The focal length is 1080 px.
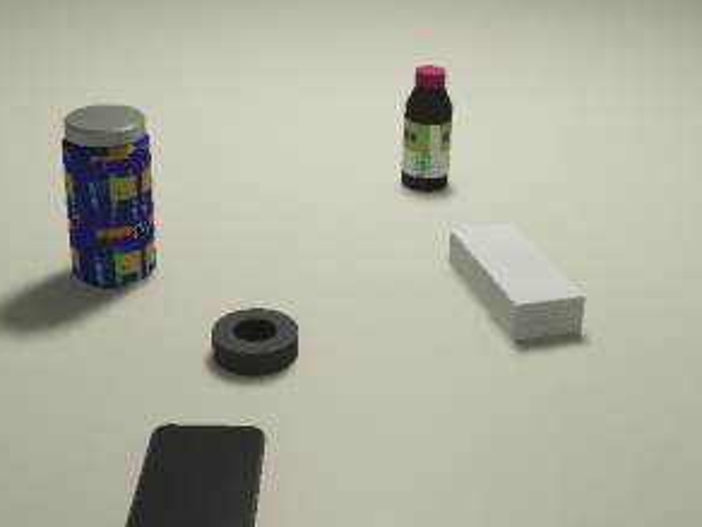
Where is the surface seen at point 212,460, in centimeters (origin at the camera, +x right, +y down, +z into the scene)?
(-8.5, 12.1, 68.2)

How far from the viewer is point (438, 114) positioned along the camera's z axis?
1.037m

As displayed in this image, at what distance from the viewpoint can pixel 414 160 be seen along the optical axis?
106.2 cm

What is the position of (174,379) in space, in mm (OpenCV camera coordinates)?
(-125, 81, 774)

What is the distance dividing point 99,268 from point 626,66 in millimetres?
876

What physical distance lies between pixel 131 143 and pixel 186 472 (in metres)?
0.284

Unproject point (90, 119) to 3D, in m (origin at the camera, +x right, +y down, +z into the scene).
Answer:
(-0.204, -0.113, 0.841)

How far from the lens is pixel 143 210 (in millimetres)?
865

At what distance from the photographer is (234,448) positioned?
2.273 ft

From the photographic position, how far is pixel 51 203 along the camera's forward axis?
1.027 meters

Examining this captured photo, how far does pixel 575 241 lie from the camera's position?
984 mm

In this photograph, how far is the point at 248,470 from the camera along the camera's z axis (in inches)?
26.55

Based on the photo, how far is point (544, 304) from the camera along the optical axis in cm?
82.2

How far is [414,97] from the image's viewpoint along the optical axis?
1.042 m
